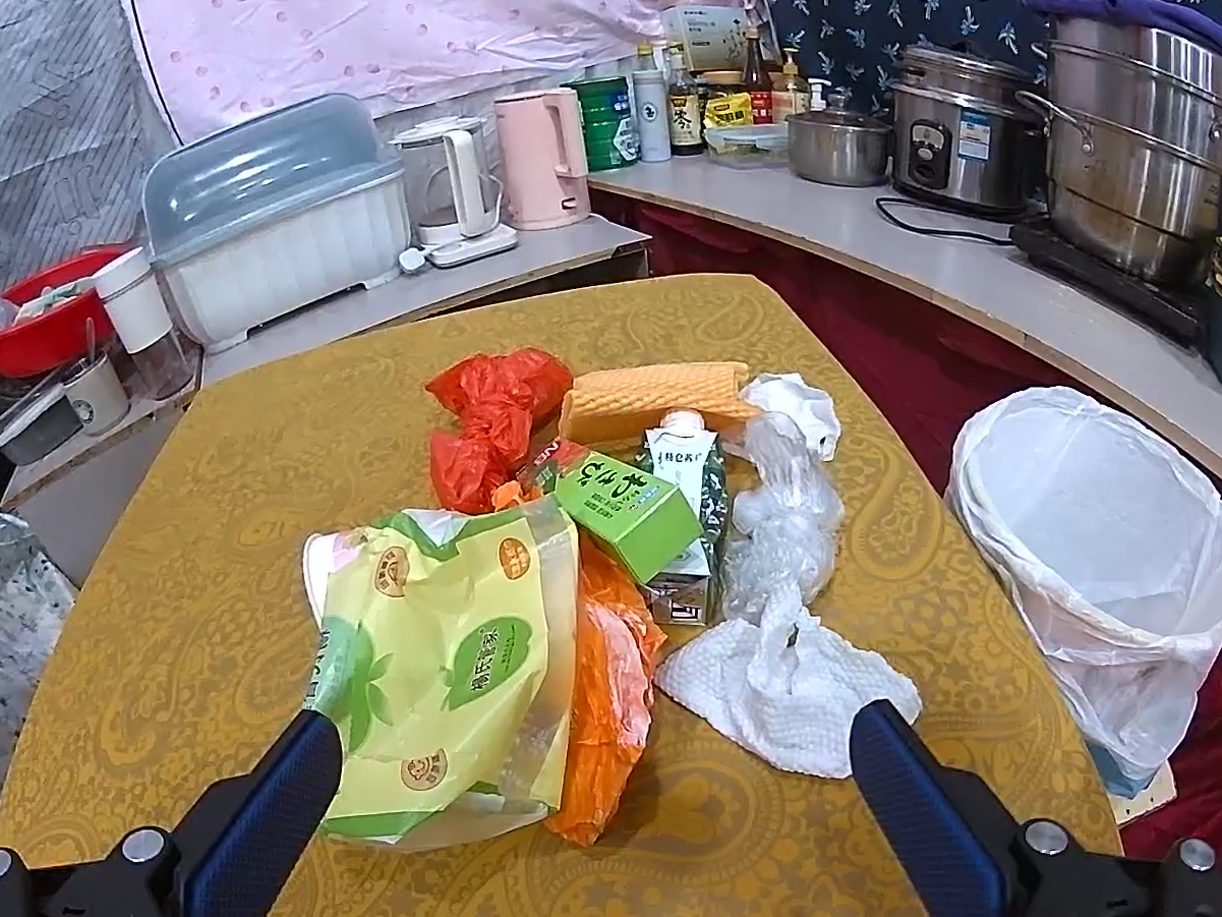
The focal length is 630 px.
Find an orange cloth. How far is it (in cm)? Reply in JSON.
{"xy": [655, 395], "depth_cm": 36.7}
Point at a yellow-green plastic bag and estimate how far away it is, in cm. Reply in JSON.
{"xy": [447, 670], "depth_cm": 25.1}
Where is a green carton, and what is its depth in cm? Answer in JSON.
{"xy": [630, 507], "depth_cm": 28.3}
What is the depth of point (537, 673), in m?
0.22
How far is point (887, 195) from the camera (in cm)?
81.7
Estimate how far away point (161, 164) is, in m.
0.64
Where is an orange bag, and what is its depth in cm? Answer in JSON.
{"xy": [604, 710], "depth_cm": 23.0}
